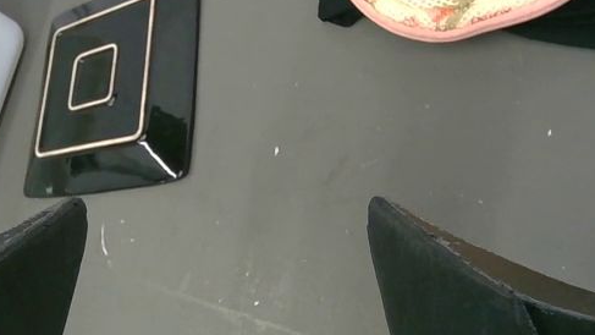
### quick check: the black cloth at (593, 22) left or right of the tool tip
right

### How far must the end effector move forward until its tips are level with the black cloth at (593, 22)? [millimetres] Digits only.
130

